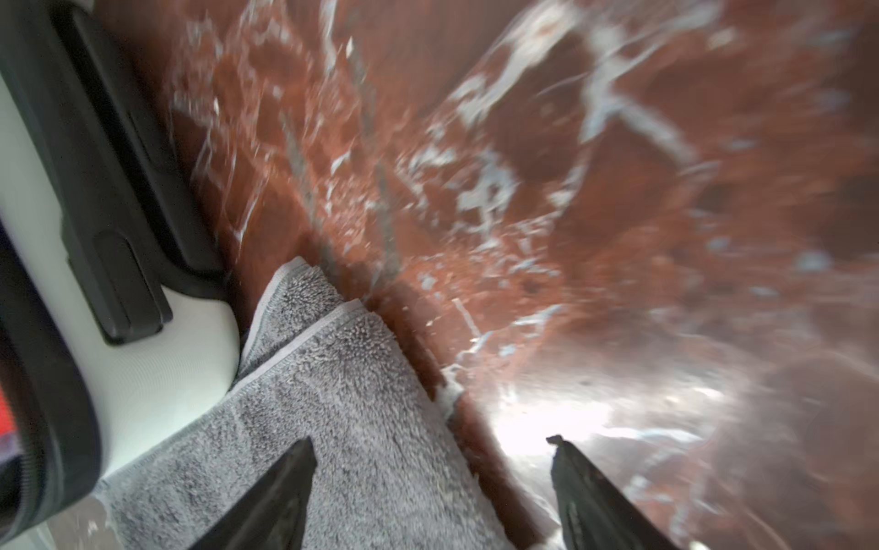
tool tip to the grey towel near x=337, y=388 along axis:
0.063 m
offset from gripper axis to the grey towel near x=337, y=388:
0.047 m to the left, 0.037 m down
